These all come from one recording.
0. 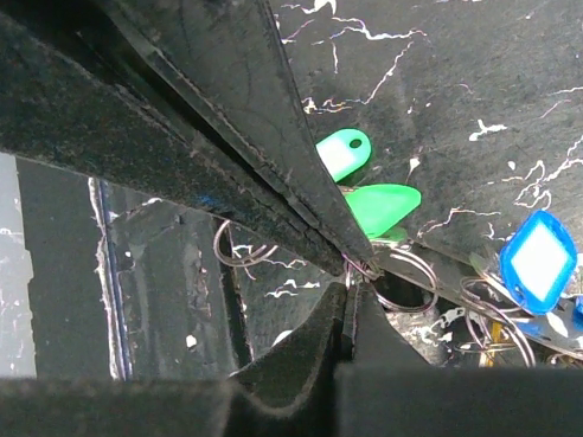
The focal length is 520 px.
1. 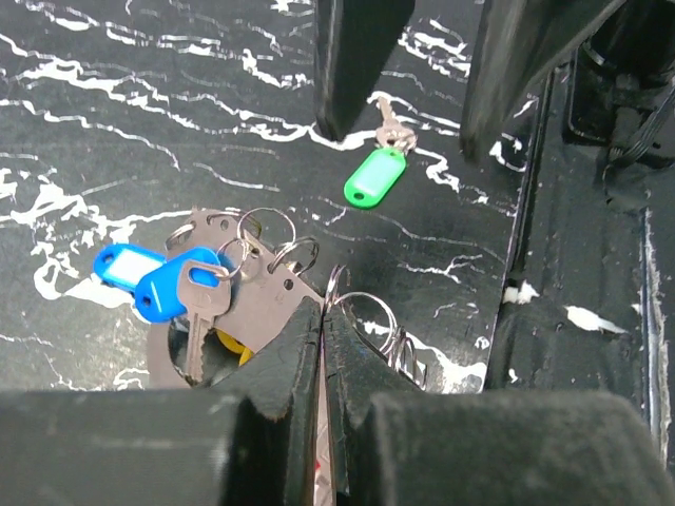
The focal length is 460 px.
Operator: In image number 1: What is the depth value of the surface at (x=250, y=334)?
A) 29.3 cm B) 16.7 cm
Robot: B)
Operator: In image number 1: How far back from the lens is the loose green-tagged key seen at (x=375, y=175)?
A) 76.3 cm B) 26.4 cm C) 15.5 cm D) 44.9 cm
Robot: B)
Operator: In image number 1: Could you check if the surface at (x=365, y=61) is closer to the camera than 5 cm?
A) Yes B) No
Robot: B)
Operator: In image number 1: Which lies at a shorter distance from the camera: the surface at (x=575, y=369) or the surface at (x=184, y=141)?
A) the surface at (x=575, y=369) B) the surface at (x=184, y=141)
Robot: A)
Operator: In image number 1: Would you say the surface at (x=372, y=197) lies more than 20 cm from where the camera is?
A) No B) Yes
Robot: B)
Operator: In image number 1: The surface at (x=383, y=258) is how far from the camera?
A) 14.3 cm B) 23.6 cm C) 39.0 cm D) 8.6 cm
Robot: B)
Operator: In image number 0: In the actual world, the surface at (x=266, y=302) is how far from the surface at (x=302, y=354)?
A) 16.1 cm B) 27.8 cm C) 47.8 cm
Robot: A)
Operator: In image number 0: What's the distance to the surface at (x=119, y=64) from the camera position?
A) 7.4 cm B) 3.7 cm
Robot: A)
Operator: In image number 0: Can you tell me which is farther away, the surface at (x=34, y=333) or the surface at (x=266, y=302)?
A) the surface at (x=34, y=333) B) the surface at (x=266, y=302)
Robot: A)
